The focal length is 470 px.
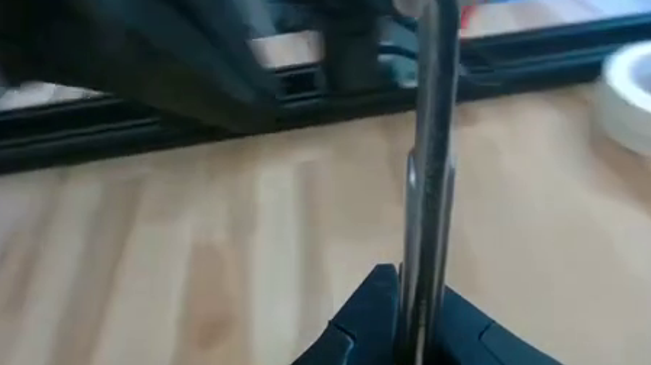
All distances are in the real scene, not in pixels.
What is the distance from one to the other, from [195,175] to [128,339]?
5.40 inches

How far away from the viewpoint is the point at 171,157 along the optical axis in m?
0.390

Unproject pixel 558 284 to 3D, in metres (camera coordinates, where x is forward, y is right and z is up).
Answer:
(0.243, 0.126, -0.055)

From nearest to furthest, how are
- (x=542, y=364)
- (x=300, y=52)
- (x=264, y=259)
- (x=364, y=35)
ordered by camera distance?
(x=542, y=364) → (x=264, y=259) → (x=364, y=35) → (x=300, y=52)

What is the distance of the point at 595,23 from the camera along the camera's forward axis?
16.32 inches

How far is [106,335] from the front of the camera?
26.7cm

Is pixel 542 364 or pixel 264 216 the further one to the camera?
pixel 264 216

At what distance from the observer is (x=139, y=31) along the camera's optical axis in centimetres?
11.5

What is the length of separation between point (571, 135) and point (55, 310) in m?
0.360

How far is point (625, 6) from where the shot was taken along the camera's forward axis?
0.458 m

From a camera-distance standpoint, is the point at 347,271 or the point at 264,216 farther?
the point at 264,216

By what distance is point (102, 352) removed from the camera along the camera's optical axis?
259 millimetres

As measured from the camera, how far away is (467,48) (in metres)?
0.403

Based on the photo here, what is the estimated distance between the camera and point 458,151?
340 millimetres

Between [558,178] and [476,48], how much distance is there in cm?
15.3

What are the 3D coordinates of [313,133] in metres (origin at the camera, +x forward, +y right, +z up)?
(0.383, -0.008, 0.039)

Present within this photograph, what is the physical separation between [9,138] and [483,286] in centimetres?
39.5

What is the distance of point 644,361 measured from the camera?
204 millimetres

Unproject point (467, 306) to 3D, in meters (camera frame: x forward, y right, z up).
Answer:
(0.081, 0.025, -0.022)

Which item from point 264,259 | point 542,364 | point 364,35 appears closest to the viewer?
point 542,364

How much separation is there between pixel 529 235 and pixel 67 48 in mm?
247

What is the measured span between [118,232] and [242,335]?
0.133 meters
